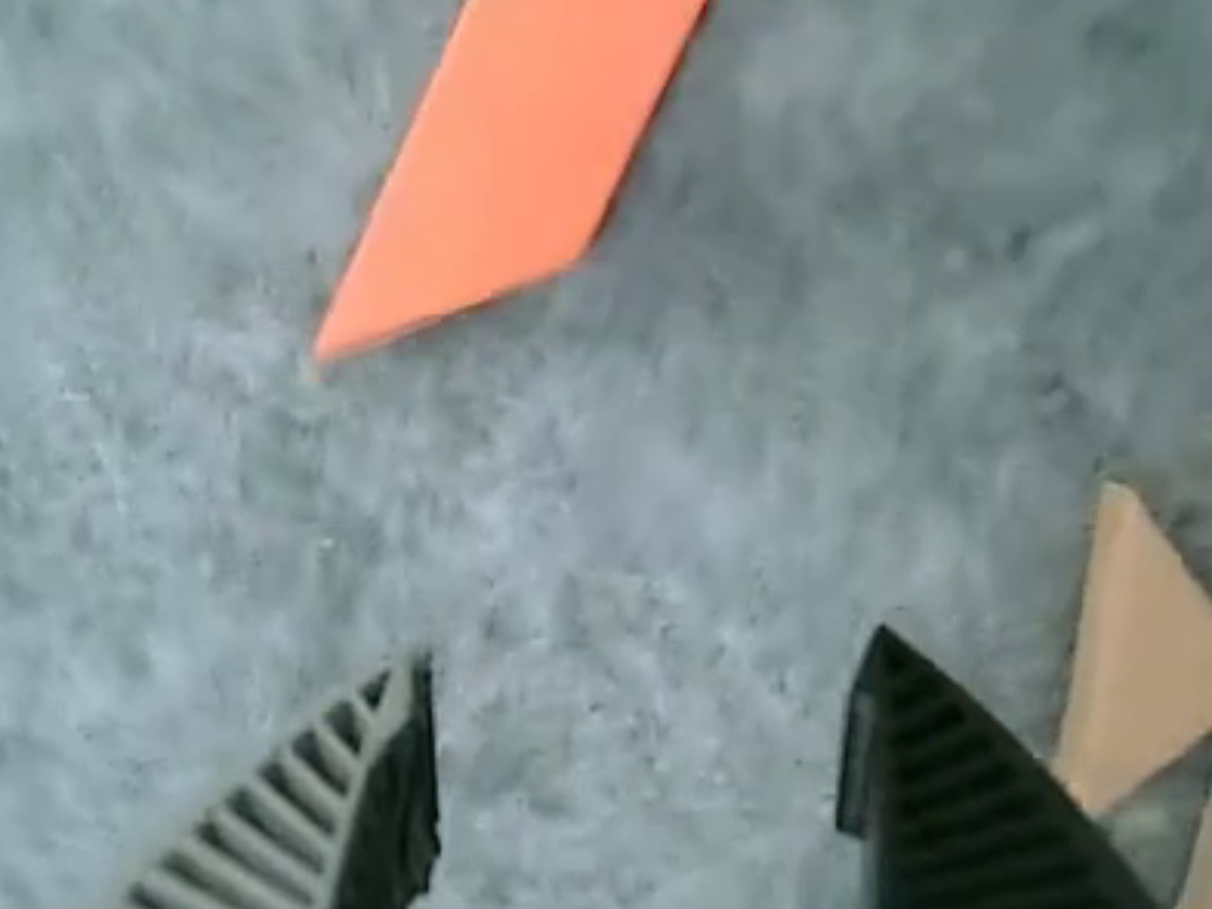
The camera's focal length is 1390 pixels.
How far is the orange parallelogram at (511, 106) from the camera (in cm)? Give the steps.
Real span ~ 2.5 cm
Edge pixels: (437, 70), (630, 165)
Span in pixels = sqrt((630 - 437)**2 + (165 - 70)**2) = 215 px
Depth = focal length * real span / span in pixels = 1390 * 2.5 / 215 = 16.2 cm
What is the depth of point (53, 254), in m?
0.172
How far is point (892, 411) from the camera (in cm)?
17.5
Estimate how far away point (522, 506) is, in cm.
17.9
